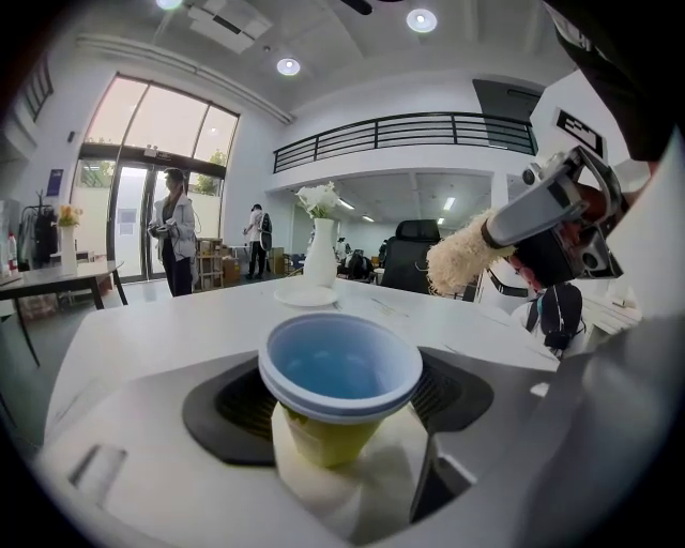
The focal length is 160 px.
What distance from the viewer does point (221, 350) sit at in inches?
6.15

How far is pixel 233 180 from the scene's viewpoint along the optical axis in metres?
3.171

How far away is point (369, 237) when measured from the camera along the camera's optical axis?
5.430 meters

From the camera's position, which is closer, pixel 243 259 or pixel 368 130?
pixel 368 130

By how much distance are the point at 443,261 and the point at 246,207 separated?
4.582 m

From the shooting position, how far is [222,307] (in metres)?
0.262

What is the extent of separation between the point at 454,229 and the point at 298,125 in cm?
596.8

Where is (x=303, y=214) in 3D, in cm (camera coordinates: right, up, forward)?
(-129.5, 193.8, 530.5)

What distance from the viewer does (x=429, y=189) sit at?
10.982 ft

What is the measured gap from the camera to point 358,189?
13.574 feet

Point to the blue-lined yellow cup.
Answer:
(340, 376)

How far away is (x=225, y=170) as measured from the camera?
307.2 cm

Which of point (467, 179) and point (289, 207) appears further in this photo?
point (289, 207)

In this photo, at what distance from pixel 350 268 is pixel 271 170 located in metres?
4.032

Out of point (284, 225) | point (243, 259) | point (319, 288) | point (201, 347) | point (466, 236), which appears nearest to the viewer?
point (466, 236)

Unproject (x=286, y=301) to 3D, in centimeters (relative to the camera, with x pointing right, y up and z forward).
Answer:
(-11.2, -6.2, 31.7)

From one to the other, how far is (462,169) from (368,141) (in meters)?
1.921

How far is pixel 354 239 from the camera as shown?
5584 mm
